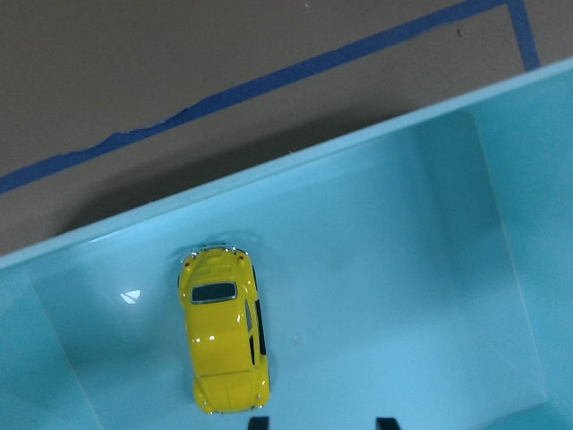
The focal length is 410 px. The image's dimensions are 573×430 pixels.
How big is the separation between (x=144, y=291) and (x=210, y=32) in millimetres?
168

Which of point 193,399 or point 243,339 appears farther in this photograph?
point 193,399

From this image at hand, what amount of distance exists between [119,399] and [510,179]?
0.958 ft

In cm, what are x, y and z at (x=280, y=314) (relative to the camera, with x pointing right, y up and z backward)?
(-0.4, -6.8, -27.6)

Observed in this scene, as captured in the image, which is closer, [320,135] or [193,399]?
[320,135]

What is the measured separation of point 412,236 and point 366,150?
65mm

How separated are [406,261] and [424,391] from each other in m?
0.096

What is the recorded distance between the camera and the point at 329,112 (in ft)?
0.850

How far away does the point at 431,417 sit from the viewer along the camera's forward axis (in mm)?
291

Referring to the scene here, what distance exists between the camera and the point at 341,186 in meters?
0.264

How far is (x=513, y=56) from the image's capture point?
25.9 centimetres

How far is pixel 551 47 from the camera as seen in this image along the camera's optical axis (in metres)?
0.259

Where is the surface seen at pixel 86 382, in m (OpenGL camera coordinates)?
(-0.135, -0.113, -0.277)

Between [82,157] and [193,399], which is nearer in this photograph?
[82,157]

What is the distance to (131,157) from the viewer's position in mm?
259

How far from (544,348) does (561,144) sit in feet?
0.487

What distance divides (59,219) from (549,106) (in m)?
0.288

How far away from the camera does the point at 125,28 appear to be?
0.247 m

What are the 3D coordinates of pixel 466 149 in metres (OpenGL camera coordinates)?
(0.115, 0.041, -0.264)

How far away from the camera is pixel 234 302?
24.1 cm

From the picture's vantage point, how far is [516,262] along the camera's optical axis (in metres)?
0.276
